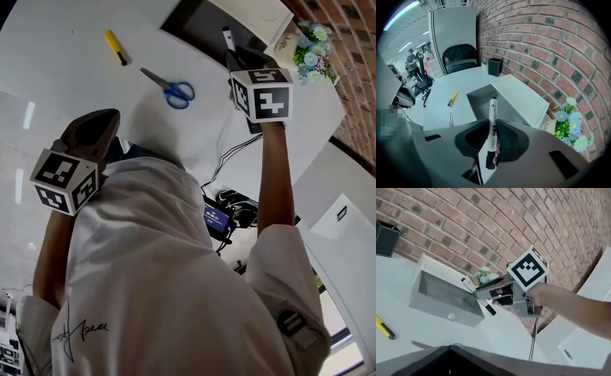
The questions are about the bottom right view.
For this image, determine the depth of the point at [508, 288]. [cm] approx. 29.8 centimeters
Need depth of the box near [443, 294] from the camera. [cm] approx. 38.9 centimeters
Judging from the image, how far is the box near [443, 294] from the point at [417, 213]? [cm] approx. 37.1 centimeters
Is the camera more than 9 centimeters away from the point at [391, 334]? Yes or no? yes
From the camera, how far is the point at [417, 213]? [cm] approx. 39.0 centimeters
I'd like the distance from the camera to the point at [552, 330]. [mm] approx. 1237 millimeters
